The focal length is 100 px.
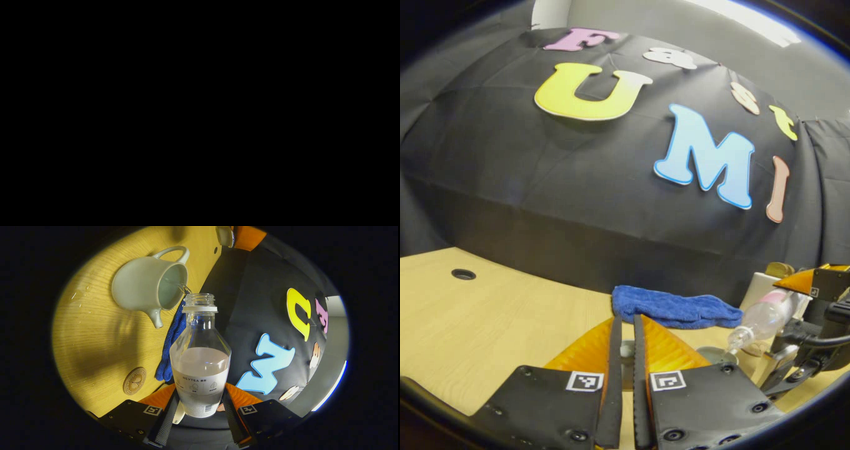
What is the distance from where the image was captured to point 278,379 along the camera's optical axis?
42.6 centimetres

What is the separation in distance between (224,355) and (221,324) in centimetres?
34.6

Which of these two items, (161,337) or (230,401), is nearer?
(230,401)

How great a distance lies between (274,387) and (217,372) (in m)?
0.688

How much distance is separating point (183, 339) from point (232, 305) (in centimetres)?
38.3

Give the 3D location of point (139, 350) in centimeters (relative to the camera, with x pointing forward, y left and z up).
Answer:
(19.6, 14.1, -2.6)

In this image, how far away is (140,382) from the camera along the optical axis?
0.224 metres

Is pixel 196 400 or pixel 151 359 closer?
pixel 196 400

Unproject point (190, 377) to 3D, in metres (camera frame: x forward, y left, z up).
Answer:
(0.072, 0.007, -0.033)

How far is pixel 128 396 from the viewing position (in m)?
0.171

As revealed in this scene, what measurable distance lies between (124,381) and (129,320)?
5.98 inches

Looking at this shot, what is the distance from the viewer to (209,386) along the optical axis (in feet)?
0.249

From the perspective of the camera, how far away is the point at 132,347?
0.550 ft

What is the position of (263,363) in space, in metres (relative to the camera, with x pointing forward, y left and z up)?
(0.412, -0.319, -0.129)

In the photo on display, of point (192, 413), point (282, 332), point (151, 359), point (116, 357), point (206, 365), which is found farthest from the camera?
point (282, 332)

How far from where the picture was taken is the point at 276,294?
0.351 metres

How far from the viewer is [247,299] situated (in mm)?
375

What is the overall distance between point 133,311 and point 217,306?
0.343 metres

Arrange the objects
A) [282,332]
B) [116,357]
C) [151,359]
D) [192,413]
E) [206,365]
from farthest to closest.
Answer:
1. [282,332]
2. [151,359]
3. [116,357]
4. [192,413]
5. [206,365]

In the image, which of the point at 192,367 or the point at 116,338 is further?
the point at 116,338

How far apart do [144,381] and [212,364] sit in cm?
29.4

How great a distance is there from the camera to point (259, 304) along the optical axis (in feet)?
1.220

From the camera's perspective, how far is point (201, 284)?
390 millimetres
